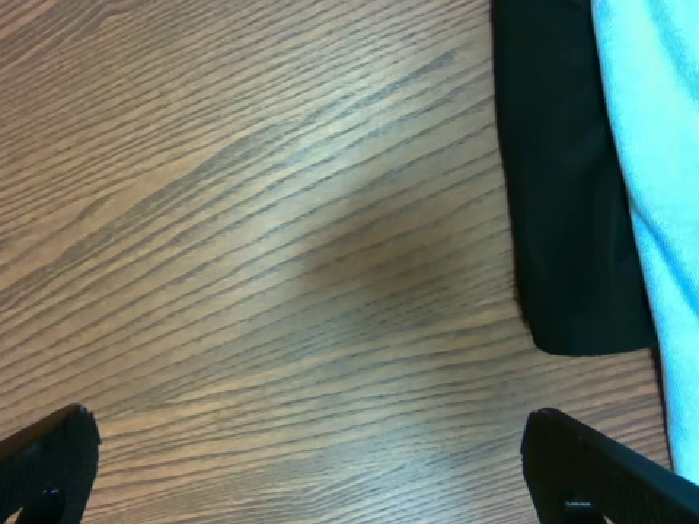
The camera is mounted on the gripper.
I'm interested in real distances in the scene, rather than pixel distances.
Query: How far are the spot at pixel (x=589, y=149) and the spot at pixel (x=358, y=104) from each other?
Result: 4.2 in
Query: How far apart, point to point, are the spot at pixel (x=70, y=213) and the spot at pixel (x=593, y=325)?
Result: 10.8 in
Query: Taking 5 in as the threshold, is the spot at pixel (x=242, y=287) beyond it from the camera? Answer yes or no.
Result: yes
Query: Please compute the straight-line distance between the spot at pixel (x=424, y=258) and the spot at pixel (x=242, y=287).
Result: 3.8 in
